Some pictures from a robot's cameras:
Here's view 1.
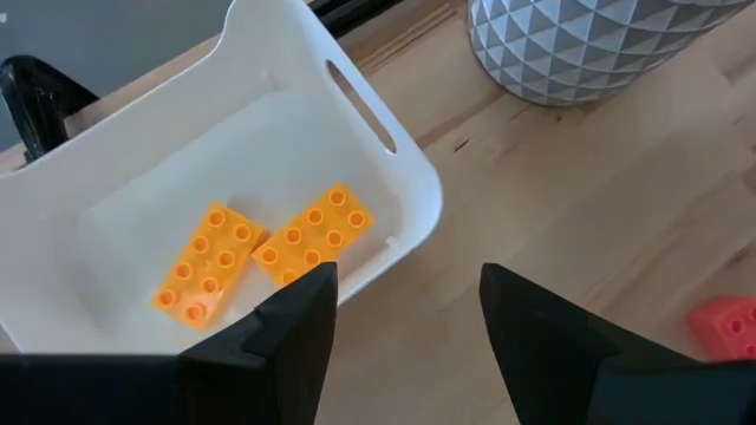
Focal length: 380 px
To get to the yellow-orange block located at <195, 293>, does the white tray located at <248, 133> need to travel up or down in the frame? Down
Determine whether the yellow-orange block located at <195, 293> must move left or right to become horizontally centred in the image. Right
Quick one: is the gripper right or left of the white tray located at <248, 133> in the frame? Right
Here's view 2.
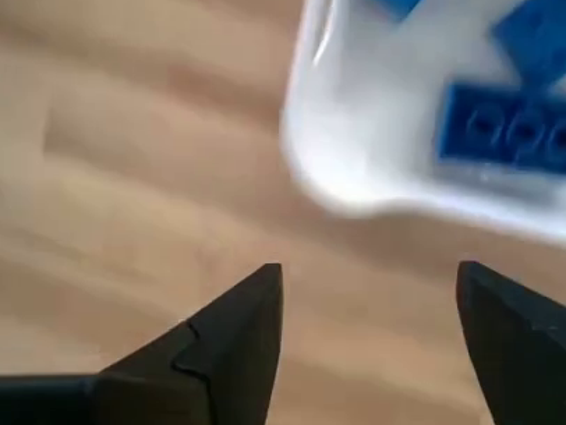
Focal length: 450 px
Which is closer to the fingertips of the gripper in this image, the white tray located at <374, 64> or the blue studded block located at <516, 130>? The blue studded block
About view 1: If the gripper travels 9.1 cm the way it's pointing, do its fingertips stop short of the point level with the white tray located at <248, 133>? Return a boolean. True
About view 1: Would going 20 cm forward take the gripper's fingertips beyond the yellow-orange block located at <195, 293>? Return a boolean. True
